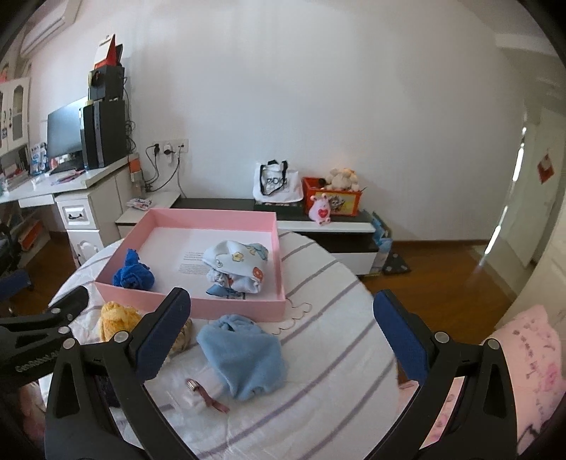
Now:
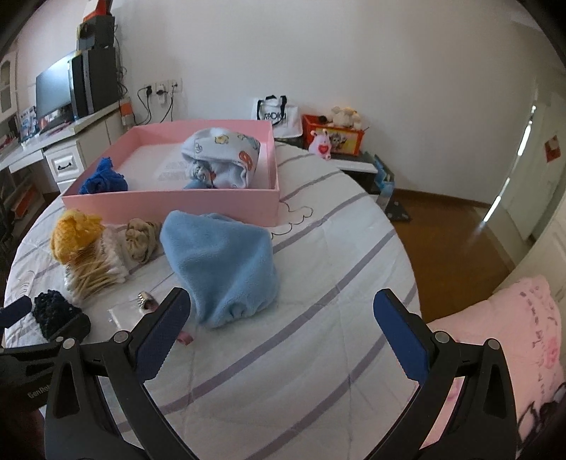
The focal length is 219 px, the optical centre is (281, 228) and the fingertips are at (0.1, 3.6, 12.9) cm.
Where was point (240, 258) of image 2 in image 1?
[259, 357]
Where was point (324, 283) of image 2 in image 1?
[319, 367]
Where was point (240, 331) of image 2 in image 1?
[260, 402]
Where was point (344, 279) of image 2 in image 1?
[333, 363]
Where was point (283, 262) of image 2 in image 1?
[288, 352]
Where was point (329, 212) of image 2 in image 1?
[324, 306]
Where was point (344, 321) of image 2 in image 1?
[332, 393]
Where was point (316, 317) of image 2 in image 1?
[312, 391]
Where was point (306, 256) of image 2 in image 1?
[306, 346]
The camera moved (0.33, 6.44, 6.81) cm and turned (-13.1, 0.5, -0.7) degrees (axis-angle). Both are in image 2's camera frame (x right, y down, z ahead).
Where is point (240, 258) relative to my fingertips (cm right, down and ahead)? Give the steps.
Same point in image 1: (259, 357)
Lens distortion: too large to triangulate
Estimated depth ~ 14.9 cm
Right of the camera = (x - centre x) * depth / focal length = (240 - 281) * 14.9 / 219 = -2.8 cm
Down from the camera = (y - centre y) * depth / focal length = (258 - 228) * 14.9 / 219 = 2.0 cm
From the fingertips = (right, down, depth) - fingertips = (-2.8, 2.0, 14.9) - (0.1, 3.6, 12.9) = (-2.9, -1.6, 2.0) cm
Between the fingers? no
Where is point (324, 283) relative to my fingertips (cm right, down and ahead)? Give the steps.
Same point in image 1: (319, 367)
Lens distortion: too large to triangulate
Estimated depth ~ 18.6 cm
Right of the camera ~ 3.8 cm
Down from the camera ~ 4.9 cm
From the fingertips = (right, down, depth) - fingertips = (3.8, 4.9, 18.6) - (0.1, 3.6, 12.9) = (3.7, 1.3, 5.7) cm
Between the fingers? no
